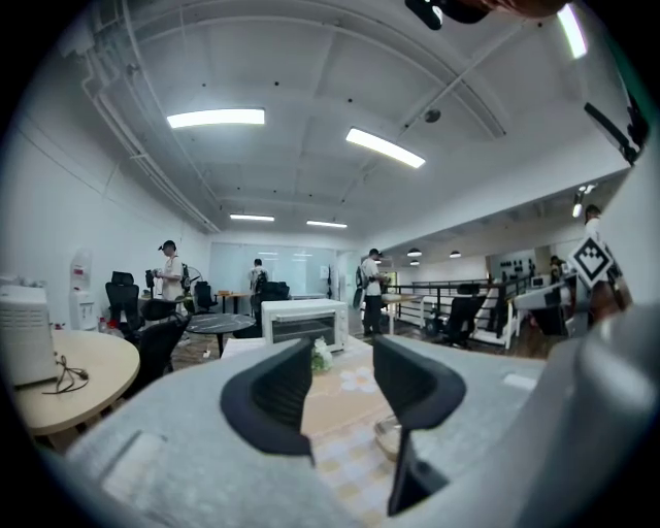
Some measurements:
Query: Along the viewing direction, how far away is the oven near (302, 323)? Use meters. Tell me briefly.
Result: Looks like 0.69 metres.
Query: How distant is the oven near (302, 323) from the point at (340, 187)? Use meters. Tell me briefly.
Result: Somewhere around 4.15 metres.
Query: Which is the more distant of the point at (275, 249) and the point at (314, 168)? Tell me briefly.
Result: Probably the point at (275, 249).
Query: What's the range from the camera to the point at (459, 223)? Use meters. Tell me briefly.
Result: Roughly 2.48 metres.
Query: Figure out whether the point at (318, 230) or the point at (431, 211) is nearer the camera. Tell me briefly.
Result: The point at (431, 211) is nearer.
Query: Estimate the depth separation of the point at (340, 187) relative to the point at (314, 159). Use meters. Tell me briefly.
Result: I'd say 1.10 metres.
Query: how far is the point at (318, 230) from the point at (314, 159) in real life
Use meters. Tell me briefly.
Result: It comes to 2.77 metres.
